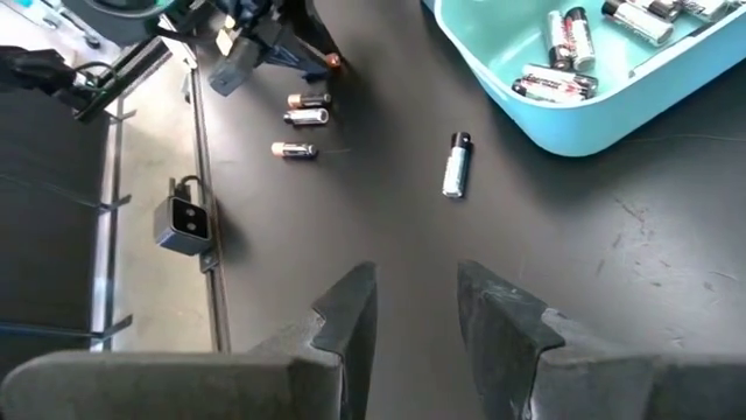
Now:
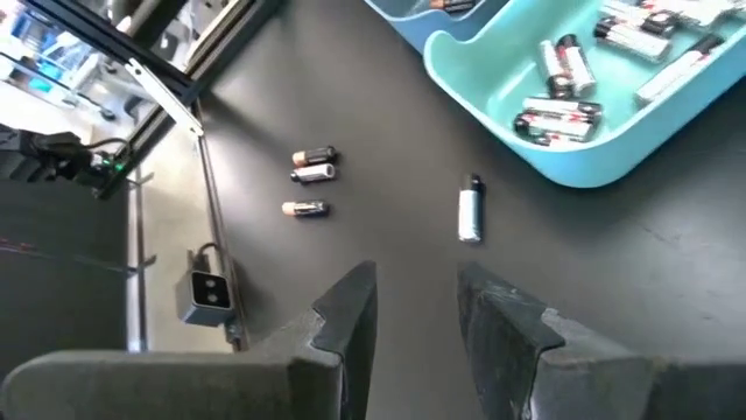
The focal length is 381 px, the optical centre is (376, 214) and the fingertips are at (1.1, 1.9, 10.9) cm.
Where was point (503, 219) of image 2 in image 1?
[487, 180]
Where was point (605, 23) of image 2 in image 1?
[614, 1]
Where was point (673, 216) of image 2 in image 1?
[645, 191]
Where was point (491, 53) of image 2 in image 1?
[501, 15]
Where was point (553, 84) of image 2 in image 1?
[555, 54]
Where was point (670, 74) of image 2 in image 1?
[667, 56]
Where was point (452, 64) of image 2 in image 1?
[463, 21]
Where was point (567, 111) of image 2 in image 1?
[564, 82]
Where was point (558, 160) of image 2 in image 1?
[548, 118]
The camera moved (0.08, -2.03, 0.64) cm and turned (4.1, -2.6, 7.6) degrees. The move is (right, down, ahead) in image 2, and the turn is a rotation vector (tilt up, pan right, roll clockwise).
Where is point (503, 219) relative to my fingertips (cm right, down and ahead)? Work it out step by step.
Same point in image 1: (487, 180)
Lens distortion: small
With the camera's turn undone = (487, 180) rotated by (-4.1, 2.6, -7.6) degrees = (502, 191)
Shift in y = 191 - 219 = -28 px
Pixels from centre = 191 - 214 = -23 px
Depth = (focal length · move down - pixels from centre · move ahead) / shift = (381 · (-2.03) - (-23) · 0.64) / (-28) = (-773.43 - (-14.72)) / (-28) = -758.71 / (-28) = 27.1 cm
Right of the camera = (x - centre x) · depth / focal length = (503 - 376) · 27.1 / 381 = 9.0 cm
Down from the camera = (y - centre y) · depth / focal length = (219 - 214) · 27.1 / 381 = 0.4 cm
From the fingertips = (right, down, depth) - fingertips = (9.0, 0.4, 27.1) - (1.1, 1.9, 10.9) = (7.9, -1.5, 16.2) cm
Is that point where the fingertips would close? no
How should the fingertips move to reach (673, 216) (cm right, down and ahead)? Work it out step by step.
Same point in image 1: (645, 191)
Lens distortion: small
With the camera's turn undone = (645, 191) rotated by (-4.1, 2.6, -7.6) degrees = (666, 180)
Shift in y = 180 - 216 = -36 px
Pixels from centre = 180 - 214 = -34 px
Depth = (focal length · move down - pixels from centre · move ahead) / shift = (381 · (-2.03) - (-34) · 0.64) / (-36) = (-773.43 - (-21.76)) / (-36) = -751.67 / (-36) = 20.9 cm
Right of the camera ≈ 16.5 cm
Down from the camera ≈ 0.1 cm
From the fingertips = (right, down, depth) - fingertips = (16.5, 0.1, 20.9) - (1.1, 1.9, 10.9) = (15.4, -1.8, 10.0) cm
Is that point where the fingertips would close? no
